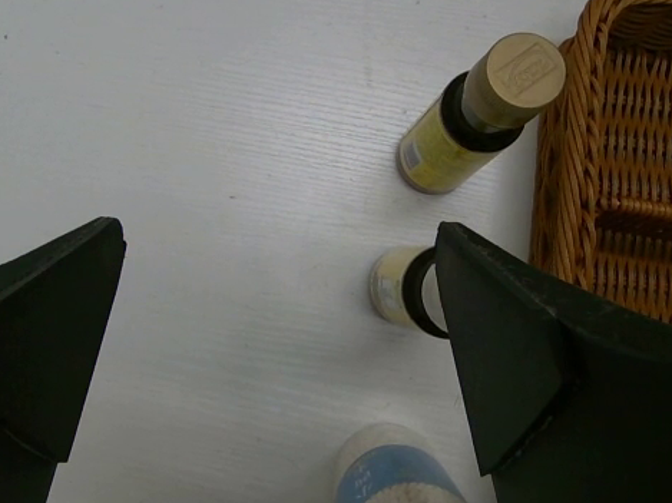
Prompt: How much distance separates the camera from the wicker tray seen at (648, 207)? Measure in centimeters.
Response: The distance between the lens and the wicker tray is 26.8 cm.

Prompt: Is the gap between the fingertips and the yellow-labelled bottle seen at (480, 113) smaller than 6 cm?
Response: No

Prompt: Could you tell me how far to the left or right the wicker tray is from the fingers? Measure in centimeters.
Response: Taken left-right from the claw, the wicker tray is located 17.4 cm right.

